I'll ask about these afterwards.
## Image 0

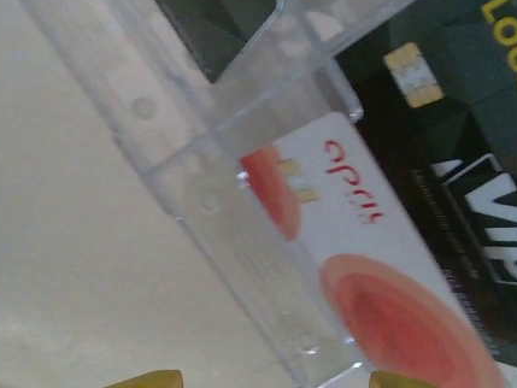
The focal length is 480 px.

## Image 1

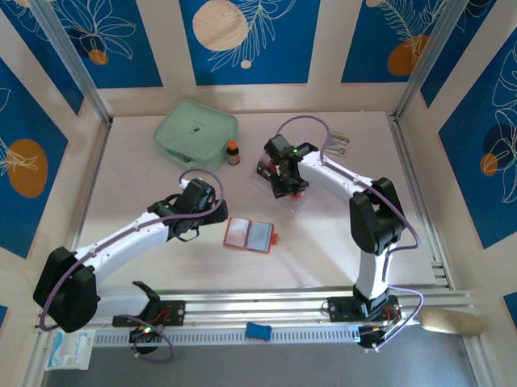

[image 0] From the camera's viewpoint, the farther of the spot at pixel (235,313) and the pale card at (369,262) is the spot at pixel (235,313).
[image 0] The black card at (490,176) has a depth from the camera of 8 centimeters.
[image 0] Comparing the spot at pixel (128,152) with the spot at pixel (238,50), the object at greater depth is the spot at pixel (128,152).
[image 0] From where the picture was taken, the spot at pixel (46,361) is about 17 centimeters away.
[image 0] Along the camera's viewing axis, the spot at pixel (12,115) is 15 centimeters out.
